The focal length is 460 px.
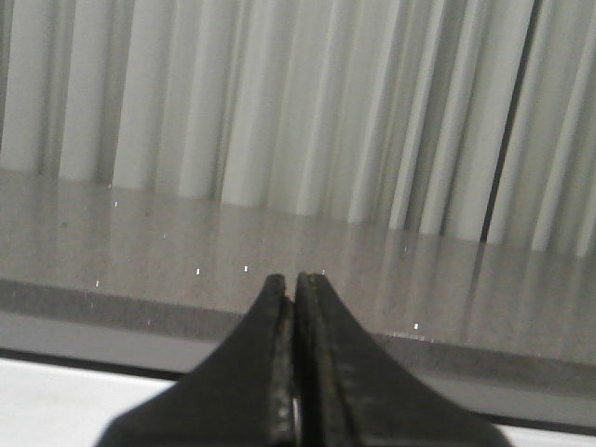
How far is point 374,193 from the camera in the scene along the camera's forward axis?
1.199m

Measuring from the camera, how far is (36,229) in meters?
0.721

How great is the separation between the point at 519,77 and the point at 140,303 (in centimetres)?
102.6

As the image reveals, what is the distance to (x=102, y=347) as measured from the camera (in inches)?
21.43

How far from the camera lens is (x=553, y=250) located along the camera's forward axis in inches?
47.86

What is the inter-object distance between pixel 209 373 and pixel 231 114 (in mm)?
1117

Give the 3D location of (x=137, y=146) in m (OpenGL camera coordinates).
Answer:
(-0.402, 0.140, -1.142)

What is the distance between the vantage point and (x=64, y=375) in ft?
1.719

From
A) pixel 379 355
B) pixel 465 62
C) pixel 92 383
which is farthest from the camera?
pixel 465 62

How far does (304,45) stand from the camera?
44.15 inches

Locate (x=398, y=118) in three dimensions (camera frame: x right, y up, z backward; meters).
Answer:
(0.251, 0.213, -1.157)

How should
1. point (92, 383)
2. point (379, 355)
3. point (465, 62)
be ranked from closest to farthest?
point (379, 355)
point (92, 383)
point (465, 62)

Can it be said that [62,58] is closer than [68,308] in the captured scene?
No

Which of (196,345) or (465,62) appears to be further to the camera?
(465,62)

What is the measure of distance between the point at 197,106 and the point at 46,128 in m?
0.399

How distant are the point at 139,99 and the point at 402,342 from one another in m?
0.878

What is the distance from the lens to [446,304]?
67.5 centimetres

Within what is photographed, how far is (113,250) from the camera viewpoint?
68.4 centimetres

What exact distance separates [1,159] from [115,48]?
0.399 m

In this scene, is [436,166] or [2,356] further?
[436,166]

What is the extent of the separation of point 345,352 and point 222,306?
1.586 ft

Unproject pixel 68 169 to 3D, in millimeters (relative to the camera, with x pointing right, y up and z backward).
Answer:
(-578, 83, -1156)

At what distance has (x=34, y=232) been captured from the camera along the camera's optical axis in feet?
2.330
